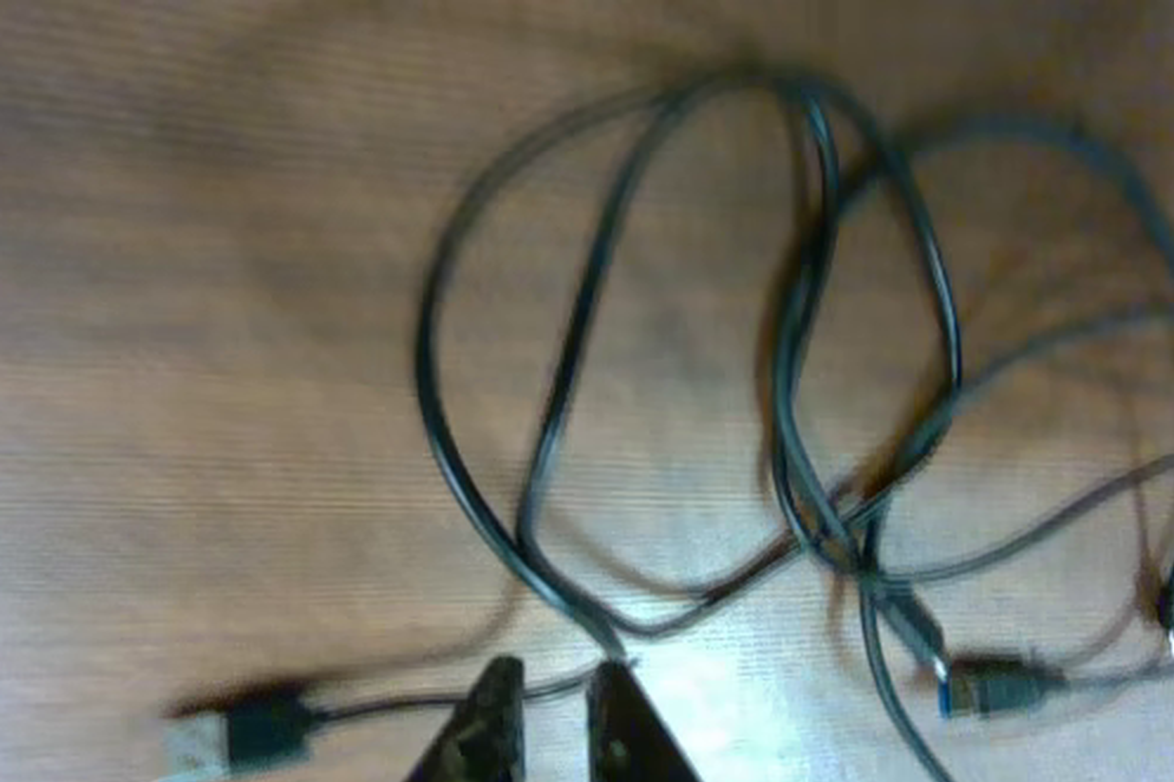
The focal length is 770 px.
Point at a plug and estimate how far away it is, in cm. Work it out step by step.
Pixel: (230, 743)
Edges: (169, 756), (322, 718)
Span in the image = √((322 − 169)² + (756 − 718)²) = 158 px
True span ≈ 3.2 cm
Depth = focal length × true span ÷ span in the image = 770 × 3.2 ÷ 158 = 15.6 cm
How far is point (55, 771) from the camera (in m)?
0.16
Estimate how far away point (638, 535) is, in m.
0.18
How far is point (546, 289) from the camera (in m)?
0.16
